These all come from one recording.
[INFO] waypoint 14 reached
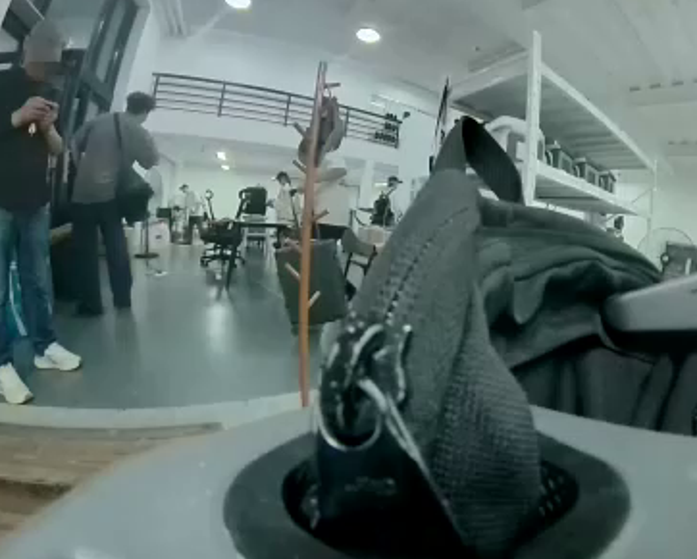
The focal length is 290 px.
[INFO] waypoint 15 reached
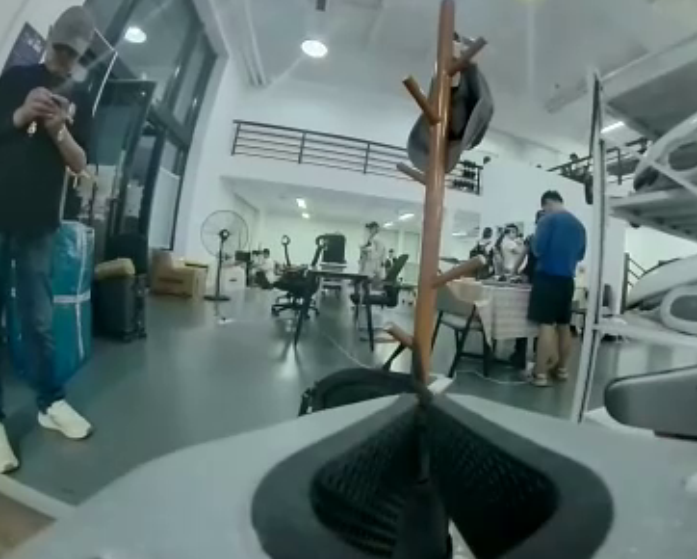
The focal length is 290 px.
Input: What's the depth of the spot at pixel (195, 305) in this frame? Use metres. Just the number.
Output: 4.15
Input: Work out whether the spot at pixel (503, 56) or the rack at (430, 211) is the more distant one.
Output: spot at pixel (503, 56)
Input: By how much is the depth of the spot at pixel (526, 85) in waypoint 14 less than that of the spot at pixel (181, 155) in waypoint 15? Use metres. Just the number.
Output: 3.70
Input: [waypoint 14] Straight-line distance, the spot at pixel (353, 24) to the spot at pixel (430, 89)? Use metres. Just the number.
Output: 3.11
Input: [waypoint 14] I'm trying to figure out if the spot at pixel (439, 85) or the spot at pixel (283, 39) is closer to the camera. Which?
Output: spot at pixel (283, 39)
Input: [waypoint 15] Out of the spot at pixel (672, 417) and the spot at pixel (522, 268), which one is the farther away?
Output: spot at pixel (522, 268)
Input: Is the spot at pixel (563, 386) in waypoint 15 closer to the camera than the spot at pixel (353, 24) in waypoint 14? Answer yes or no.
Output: Yes
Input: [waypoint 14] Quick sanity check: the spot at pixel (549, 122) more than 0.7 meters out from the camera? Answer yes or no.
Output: Yes
